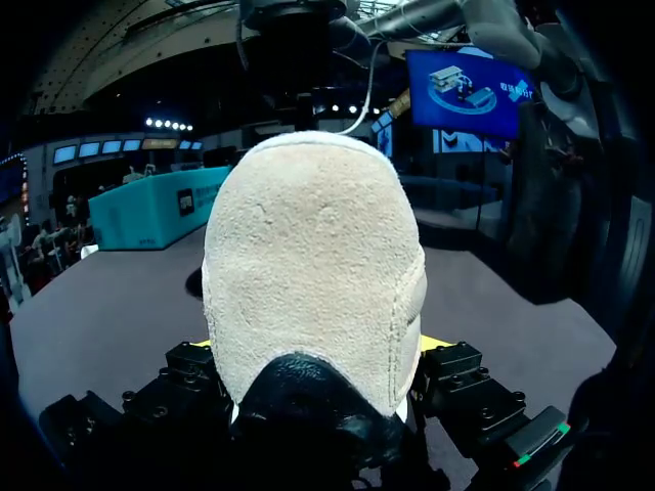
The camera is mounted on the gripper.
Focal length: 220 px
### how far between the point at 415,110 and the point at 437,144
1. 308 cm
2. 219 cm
1

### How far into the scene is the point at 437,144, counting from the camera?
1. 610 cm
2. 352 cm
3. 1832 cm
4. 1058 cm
2

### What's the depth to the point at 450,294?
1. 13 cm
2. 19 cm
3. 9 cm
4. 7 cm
2

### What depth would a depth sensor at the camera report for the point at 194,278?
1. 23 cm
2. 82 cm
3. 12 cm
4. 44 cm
1

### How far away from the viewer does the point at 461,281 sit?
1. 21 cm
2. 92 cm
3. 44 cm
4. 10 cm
1

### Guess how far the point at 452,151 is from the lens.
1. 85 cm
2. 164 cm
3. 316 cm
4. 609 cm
3

